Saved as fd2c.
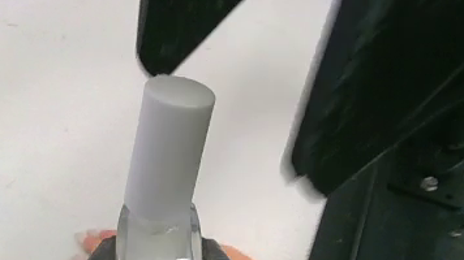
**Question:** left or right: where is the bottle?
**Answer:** Left

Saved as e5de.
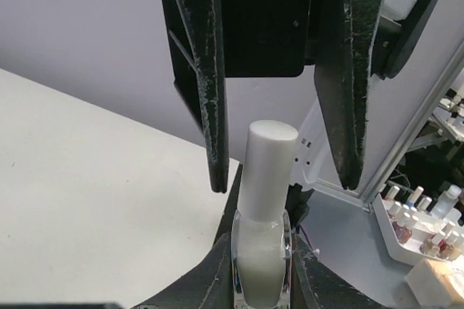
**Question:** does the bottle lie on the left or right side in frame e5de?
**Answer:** Right

